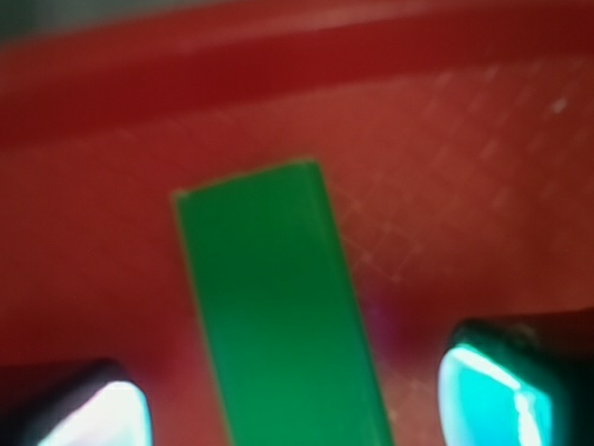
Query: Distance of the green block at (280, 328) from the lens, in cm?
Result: 8.6 centimeters.
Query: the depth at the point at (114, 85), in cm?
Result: 9.7 centimeters.
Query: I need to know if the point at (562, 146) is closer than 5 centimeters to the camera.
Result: No.
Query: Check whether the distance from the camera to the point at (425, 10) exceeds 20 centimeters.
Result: No.
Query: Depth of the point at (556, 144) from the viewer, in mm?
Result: 105 millimeters.
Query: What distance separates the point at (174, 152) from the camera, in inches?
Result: 4.1 inches.
